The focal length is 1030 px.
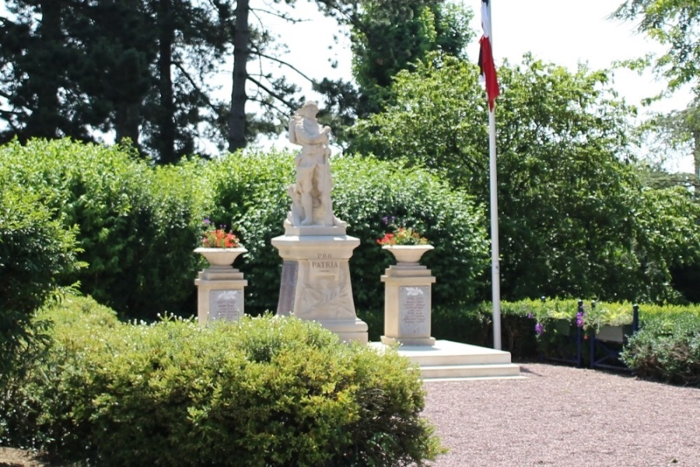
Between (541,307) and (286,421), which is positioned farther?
(541,307)

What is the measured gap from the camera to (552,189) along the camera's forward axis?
73.1 ft

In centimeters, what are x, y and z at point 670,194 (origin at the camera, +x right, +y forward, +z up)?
(728, 2345, 88)

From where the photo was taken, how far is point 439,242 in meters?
18.8

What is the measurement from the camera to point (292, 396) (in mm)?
6273

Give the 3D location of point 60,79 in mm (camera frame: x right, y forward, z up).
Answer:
(-6820, 24266, 3634)

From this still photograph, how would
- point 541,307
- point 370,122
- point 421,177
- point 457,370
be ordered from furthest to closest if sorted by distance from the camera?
point 370,122
point 421,177
point 541,307
point 457,370

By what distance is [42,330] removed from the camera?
700cm

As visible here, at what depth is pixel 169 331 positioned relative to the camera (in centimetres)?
705

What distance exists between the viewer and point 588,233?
22703mm

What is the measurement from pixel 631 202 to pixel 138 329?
16912 mm

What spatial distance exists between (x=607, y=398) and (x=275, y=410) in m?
6.44

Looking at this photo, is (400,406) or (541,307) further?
(541,307)

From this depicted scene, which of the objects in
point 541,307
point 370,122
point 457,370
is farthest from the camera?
point 370,122

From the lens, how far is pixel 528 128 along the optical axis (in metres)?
22.5

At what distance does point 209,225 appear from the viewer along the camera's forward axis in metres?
18.7

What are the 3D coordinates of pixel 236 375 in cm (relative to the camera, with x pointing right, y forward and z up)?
(-69, 629, -87)

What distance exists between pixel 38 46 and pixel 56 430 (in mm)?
19296

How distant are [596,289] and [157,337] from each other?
17114 mm

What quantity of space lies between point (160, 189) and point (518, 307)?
6581 millimetres

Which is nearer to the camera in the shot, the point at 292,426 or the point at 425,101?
the point at 292,426

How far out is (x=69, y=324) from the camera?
8992 mm

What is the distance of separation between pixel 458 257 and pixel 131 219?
5935 mm
